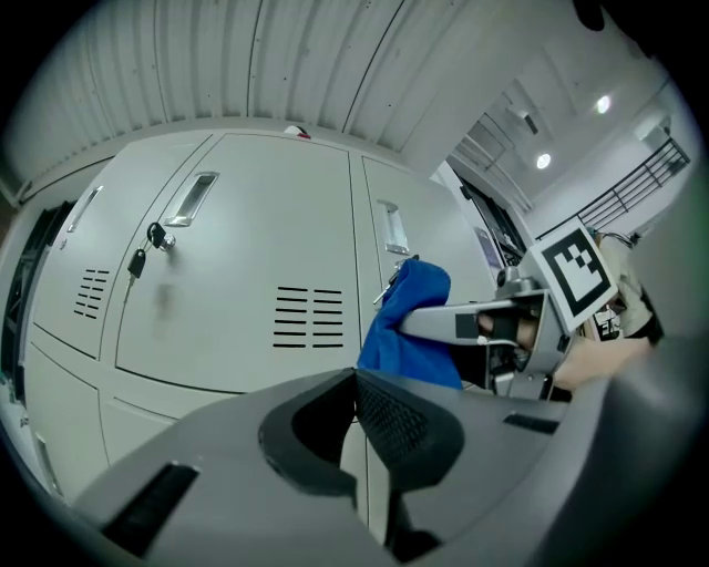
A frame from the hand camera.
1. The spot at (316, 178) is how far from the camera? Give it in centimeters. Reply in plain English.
That's 23.3 centimeters.
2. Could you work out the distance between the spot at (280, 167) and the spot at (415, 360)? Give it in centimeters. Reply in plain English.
Just about 31.5 centimeters.
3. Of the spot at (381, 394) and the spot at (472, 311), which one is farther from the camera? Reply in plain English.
The spot at (472, 311) is the farther one.
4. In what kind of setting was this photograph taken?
An indoor space with white walls
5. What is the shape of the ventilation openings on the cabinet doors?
Narrow horizontal slots
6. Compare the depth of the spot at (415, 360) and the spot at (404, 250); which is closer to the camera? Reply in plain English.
the spot at (415, 360)
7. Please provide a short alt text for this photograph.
A wide-angle view from a gripper shows light-coloured lockers while another gripper holds a blue cloth against them.
